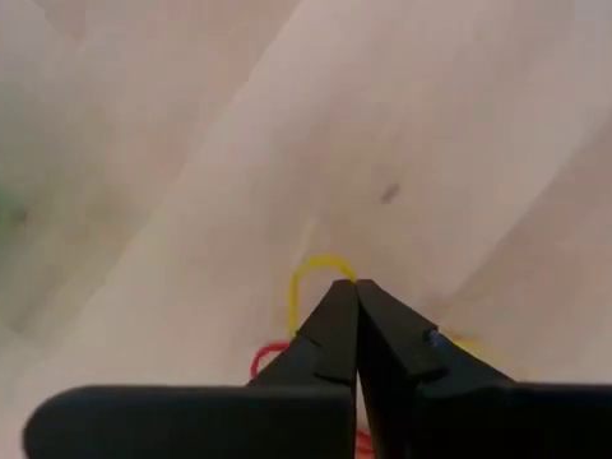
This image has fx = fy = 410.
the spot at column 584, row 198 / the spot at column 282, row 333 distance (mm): 105
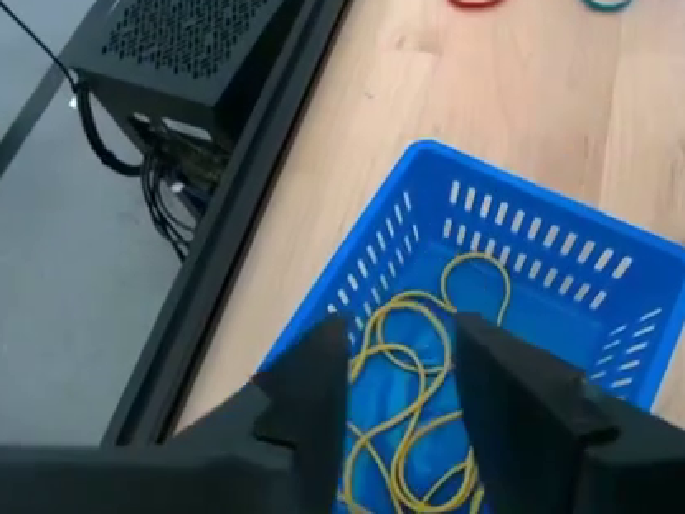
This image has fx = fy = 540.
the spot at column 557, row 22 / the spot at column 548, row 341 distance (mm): 191
